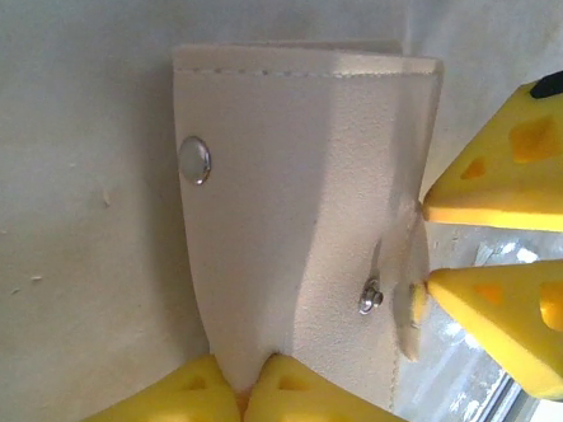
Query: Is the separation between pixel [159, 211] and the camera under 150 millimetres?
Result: Yep.
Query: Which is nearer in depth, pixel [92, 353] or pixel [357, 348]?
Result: Pixel [92, 353].
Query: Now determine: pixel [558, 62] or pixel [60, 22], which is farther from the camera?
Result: Pixel [558, 62].
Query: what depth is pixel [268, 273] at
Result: 78 millimetres.
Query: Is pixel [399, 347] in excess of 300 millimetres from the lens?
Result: Nope.
